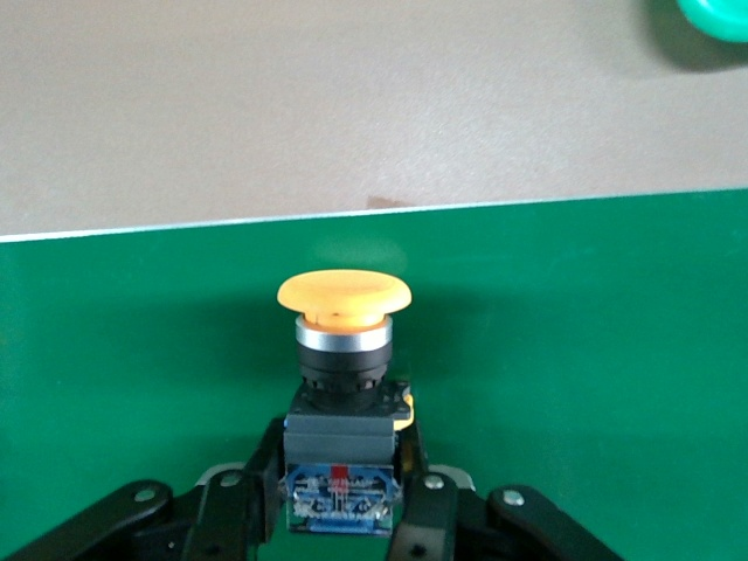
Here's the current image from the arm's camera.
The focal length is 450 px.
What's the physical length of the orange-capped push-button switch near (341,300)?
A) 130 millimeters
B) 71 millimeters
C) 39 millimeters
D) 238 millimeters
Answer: C) 39 millimeters
